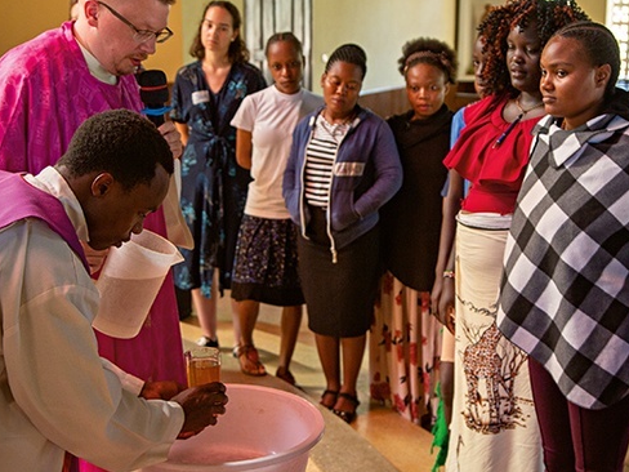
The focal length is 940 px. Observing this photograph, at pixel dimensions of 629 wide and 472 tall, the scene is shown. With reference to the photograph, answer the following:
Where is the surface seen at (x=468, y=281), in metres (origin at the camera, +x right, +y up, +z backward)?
(0.45, -0.13, -2.72)

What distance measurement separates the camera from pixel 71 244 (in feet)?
4.84

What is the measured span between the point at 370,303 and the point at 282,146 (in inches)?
30.5

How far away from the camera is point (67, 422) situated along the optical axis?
149 centimetres

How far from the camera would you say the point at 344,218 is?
365 centimetres

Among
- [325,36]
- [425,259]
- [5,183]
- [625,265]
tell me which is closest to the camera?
[5,183]

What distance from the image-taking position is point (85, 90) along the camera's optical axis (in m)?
2.23

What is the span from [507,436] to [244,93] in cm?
214

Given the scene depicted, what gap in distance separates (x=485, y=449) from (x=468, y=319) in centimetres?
38

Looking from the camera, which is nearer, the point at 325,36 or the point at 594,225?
the point at 594,225

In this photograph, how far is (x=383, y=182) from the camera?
362 centimetres

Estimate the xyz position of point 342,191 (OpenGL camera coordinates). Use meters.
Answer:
(0.11, 0.17, -3.65)

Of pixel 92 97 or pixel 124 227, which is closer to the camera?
pixel 124 227

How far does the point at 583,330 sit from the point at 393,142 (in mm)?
1589

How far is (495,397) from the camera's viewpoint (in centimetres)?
267

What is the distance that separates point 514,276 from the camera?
2388 mm

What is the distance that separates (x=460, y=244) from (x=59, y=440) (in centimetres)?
150

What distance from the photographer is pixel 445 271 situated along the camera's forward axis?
10.3 feet

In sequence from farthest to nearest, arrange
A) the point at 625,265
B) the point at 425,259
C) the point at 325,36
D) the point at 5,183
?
the point at 325,36, the point at 425,259, the point at 625,265, the point at 5,183

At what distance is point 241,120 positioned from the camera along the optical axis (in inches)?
161

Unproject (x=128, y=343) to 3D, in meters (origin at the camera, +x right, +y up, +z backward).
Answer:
(-0.44, -0.25, -2.24)

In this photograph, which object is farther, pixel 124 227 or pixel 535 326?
pixel 535 326

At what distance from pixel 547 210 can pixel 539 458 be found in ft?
2.55
